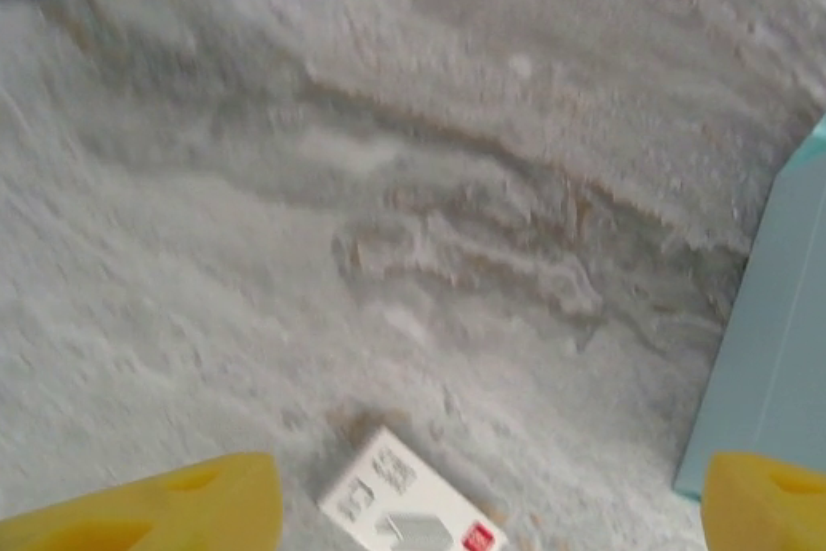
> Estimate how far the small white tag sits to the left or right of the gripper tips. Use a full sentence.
Laterally, the small white tag lies away from the gripper tips by 0.9 in to the left.
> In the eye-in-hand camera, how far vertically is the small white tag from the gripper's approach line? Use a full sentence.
The gripper's vertical error to the small white tag, expressed in its own frame, is 3.4 in down.
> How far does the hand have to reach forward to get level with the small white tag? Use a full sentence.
Only counting the approach direction, the small white tag is forward of the fingertip plane by 2.7 in.
